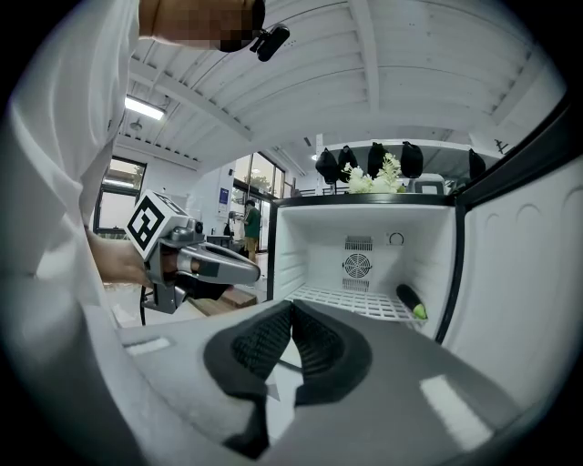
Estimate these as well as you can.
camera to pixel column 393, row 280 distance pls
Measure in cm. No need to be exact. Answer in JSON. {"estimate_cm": 37}
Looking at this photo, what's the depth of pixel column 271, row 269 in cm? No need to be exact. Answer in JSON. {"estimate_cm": 33}
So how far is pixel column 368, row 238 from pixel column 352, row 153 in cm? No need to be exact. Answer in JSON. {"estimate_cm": 74}
